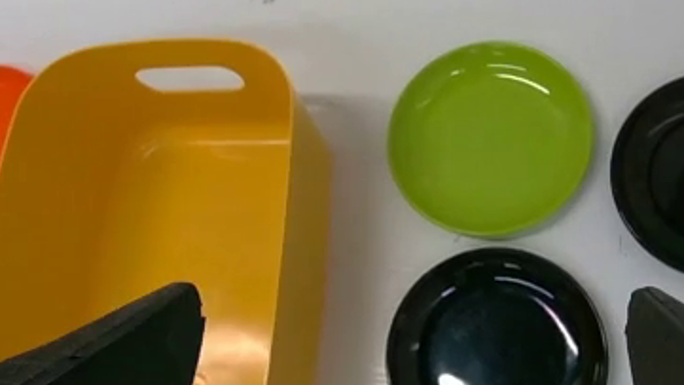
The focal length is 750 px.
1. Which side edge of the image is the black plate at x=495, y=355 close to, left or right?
right
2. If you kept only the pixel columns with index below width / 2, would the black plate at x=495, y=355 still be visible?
no
